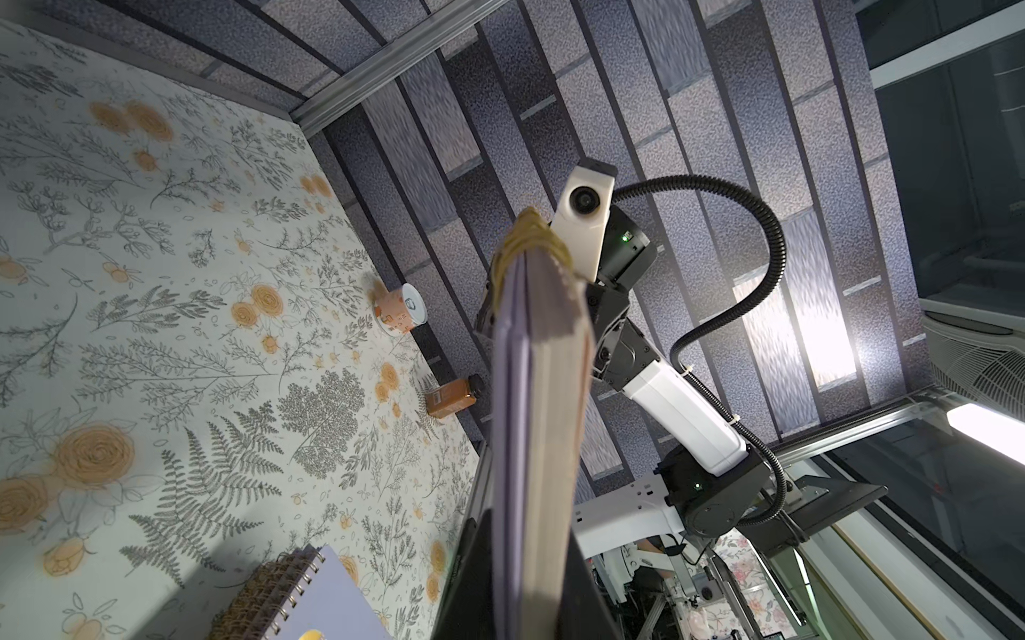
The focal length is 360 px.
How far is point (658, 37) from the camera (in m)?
0.64
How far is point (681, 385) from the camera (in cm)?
39.9
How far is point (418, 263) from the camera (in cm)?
76.3
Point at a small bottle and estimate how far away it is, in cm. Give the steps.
Position in the image: (454, 396)
Edges: (427, 408), (482, 384)
Apparent size = √((482 - 427)² + (408 - 384)²) = 60 px
Physical size ≈ 11.1 cm
Depth = focal length × physical size / apparent size = 360 × 11.1 / 60 = 66.6 cm
